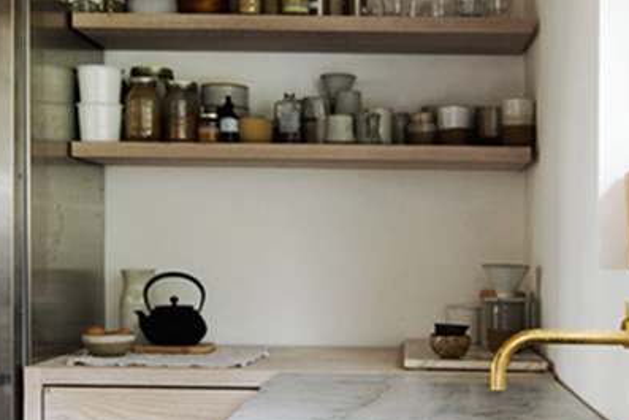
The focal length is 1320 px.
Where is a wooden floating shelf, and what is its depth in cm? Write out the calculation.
Position in the image: (300, 34)
Opposite edges: (72, 27), (533, 37)
Size in the image = √((533 - 72)² + (37 - 27)²) = 461 px
Real size ≈ 116.0 cm
Distance = focal length · real size / size in the image = 1320 · 116.0 / 461 = 332.1 cm
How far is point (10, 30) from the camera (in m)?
2.94
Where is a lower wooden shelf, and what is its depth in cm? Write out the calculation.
Position in the image: (303, 157)
Opposite edges: (72, 154), (533, 157)
Size in the image = √((533 - 72)² + (157 - 154)²) = 461 px
Real size ≈ 115.2 cm
Distance = focal length · real size / size in the image = 1320 · 115.2 / 461 = 329.9 cm
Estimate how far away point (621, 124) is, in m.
2.36
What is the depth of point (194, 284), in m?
3.50
